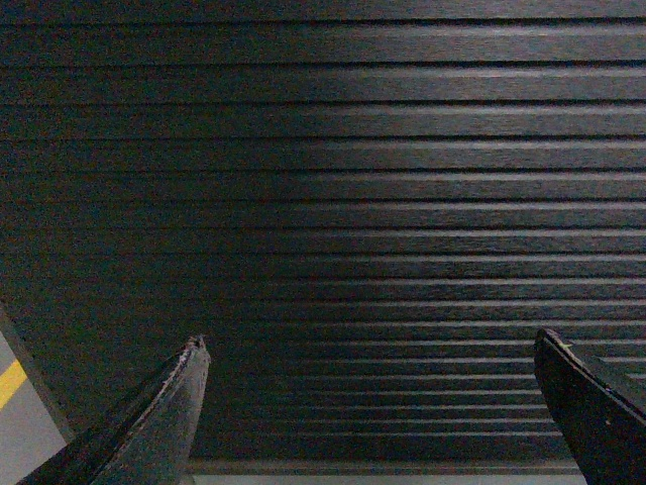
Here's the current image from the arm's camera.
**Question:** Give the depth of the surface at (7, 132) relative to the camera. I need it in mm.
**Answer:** 262 mm

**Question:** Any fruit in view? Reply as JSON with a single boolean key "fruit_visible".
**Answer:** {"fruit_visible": false}

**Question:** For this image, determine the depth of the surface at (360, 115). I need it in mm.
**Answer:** 254 mm

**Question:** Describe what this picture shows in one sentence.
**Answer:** A dark, horizontally ridged surface fills most of the view, with two dark gripper fingers at the lower left and right and a bit of grey surface with a yellow stripe at the left edge.

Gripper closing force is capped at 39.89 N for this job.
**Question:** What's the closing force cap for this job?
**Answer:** The closing force is capped at 39.89 N.

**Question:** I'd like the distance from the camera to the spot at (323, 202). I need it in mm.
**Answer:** 288 mm

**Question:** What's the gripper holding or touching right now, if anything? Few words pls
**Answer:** Nothing visible in the gripper

